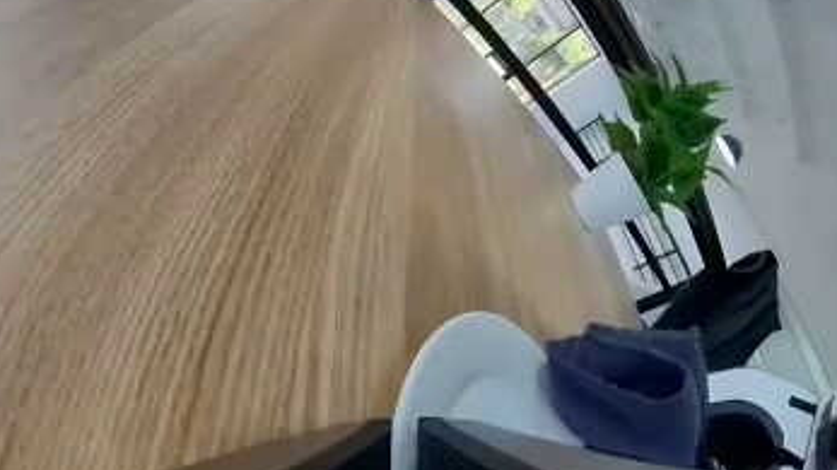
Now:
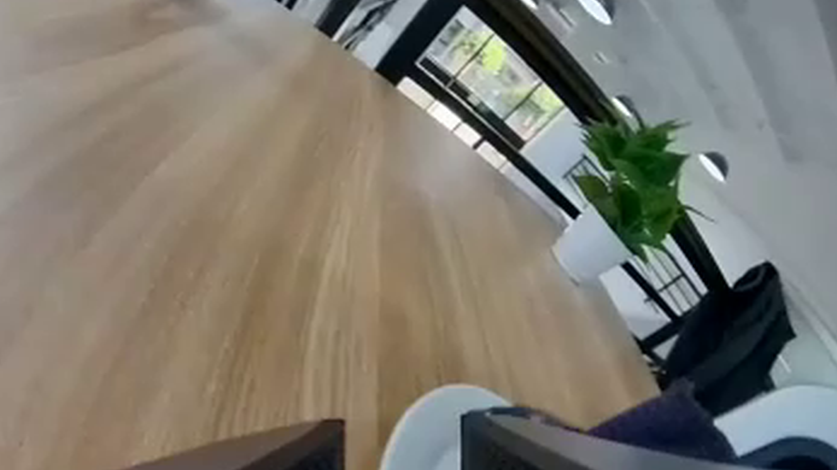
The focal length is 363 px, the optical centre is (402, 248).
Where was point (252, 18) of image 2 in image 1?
out of view
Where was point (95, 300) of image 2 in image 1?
[86, 135]
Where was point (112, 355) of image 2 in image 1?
[98, 201]
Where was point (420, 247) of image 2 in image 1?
[452, 154]
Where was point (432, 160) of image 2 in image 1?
[466, 76]
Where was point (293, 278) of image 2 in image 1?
[321, 152]
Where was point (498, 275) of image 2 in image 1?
[522, 203]
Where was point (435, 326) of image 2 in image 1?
[464, 236]
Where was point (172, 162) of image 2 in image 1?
[194, 10]
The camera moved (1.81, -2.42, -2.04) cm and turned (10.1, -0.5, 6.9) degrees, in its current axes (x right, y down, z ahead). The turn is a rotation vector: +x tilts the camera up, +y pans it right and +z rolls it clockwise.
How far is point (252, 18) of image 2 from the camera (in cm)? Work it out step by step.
Match in image 1: out of view, so can't triangulate
Estimated depth: about 36.8 cm
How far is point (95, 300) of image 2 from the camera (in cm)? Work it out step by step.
Match in image 1: (86, 135)
Lens distortion: too large to triangulate
Estimated depth: about 10.4 cm
